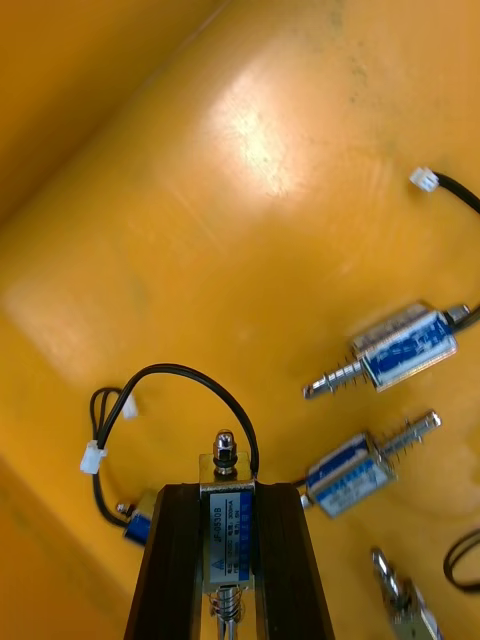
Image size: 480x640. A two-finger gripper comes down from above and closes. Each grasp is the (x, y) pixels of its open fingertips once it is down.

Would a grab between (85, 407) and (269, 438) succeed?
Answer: Yes

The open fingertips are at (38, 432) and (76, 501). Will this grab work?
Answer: No

